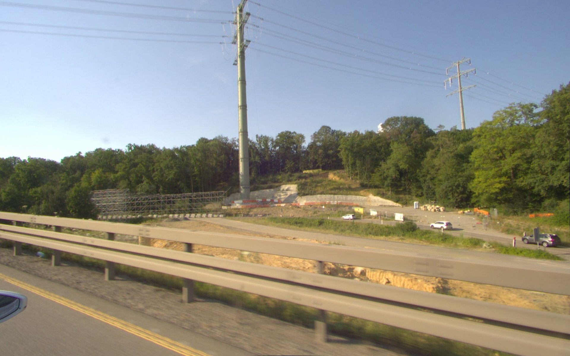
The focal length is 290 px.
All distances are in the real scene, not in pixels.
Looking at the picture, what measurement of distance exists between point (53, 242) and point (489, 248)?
49.6 metres

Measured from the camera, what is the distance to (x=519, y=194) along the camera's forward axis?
2601 inches

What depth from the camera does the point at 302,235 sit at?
54323mm

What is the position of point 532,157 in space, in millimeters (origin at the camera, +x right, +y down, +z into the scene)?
(55035, -5675, 65015)

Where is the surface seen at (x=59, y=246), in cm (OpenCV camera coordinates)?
(-412, 111, 531)

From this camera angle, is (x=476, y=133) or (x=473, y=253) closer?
(x=473, y=253)

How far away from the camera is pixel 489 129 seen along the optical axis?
217 ft

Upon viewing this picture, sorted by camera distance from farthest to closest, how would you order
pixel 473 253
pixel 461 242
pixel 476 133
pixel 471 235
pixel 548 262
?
pixel 476 133 > pixel 471 235 > pixel 461 242 > pixel 473 253 > pixel 548 262

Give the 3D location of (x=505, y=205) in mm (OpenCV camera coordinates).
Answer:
(52159, 5084, 68972)

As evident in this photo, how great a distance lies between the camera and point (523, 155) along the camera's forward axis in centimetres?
6681

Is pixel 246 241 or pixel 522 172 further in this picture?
pixel 522 172

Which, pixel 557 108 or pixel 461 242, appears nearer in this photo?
pixel 461 242

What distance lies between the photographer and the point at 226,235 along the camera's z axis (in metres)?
51.6

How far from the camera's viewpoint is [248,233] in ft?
186

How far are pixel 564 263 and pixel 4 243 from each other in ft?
152

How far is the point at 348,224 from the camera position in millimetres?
79840

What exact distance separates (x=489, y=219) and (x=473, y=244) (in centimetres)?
2396

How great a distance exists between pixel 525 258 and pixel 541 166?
32.6 meters

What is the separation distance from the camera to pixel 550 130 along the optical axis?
55.7m

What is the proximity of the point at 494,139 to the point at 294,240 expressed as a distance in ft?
176

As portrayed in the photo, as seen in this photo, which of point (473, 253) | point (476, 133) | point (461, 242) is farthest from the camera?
point (476, 133)

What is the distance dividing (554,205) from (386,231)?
3416cm

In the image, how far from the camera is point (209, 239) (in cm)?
4755
